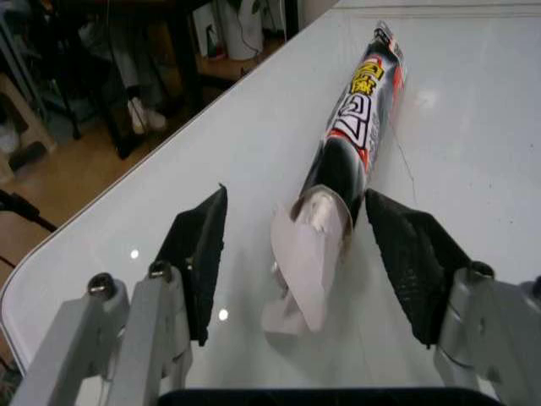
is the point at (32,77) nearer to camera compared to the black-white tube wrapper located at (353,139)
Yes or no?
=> no
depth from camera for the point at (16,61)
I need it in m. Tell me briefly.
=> In camera coordinates, the point at (16,61) has a depth of 2.10m.
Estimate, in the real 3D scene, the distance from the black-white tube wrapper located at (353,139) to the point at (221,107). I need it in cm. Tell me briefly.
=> From the black-white tube wrapper located at (353,139) to the point at (221,107) it is 14cm.
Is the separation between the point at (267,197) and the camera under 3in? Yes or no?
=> no
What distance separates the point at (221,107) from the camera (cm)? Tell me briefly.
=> The estimated depth of the point at (221,107) from the camera is 23cm.
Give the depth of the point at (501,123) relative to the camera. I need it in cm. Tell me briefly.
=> The camera is separated from the point at (501,123) by 17cm.
